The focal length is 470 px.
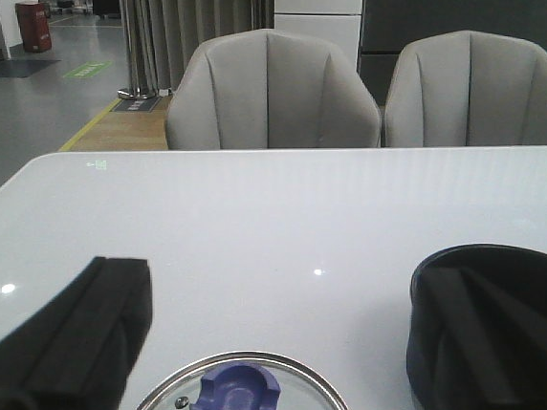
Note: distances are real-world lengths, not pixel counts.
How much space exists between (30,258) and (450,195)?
0.581 m

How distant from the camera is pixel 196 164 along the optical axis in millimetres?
808

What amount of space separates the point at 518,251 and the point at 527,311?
36.9cm

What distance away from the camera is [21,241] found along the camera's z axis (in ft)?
1.954

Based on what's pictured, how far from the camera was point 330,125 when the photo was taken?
1116 millimetres

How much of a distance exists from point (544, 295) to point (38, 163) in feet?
2.456

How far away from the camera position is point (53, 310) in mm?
80

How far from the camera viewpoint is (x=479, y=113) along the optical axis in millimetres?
1171

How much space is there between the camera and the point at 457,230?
62.3 centimetres

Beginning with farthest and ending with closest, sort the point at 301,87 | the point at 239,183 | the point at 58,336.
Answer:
the point at 301,87, the point at 239,183, the point at 58,336

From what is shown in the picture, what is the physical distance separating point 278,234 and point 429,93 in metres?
0.723

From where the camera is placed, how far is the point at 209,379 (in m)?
0.333

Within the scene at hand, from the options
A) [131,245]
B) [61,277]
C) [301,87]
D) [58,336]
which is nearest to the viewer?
[58,336]

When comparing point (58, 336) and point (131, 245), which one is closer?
point (58, 336)

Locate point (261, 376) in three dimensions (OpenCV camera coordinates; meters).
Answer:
(-0.008, 0.120, 0.337)

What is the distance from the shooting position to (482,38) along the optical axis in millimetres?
1169

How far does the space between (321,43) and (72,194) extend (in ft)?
2.344

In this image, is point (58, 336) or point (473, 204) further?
point (473, 204)

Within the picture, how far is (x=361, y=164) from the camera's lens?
0.815 meters

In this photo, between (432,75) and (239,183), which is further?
(432,75)

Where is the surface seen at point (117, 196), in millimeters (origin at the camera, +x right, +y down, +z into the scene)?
(-231, -13, 702)

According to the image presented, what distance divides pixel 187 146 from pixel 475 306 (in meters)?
1.001

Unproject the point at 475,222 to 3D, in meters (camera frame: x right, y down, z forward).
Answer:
(0.279, 0.024, 0.644)
